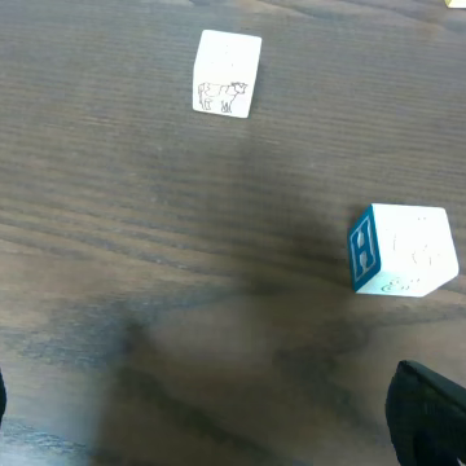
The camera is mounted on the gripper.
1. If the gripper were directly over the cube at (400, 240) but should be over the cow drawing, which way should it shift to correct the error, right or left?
left
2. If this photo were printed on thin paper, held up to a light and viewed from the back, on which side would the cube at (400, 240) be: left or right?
left
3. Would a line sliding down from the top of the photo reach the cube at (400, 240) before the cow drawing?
no
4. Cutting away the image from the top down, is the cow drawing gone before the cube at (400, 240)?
yes
